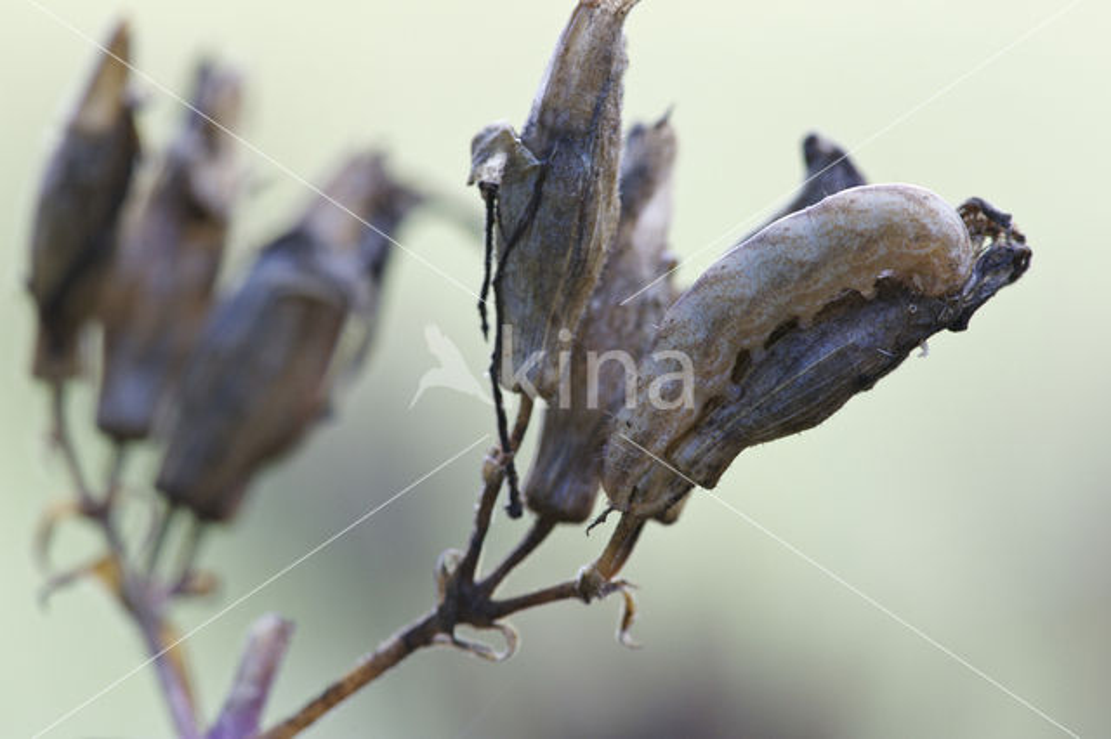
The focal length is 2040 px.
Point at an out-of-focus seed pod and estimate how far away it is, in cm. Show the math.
Position in the image: (608, 333)
Edges: (556, 517), (670, 125)
Span in pixels = √((670 − 556)² + (517 − 125)²) = 408 px
True span ≈ 2.0 cm
Depth = focal length × true span ÷ span in pixels = 2040 × 2.0 ÷ 408 = 10.0 cm
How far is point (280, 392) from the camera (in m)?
0.129
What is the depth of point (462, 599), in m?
0.099
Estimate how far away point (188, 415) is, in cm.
12.8
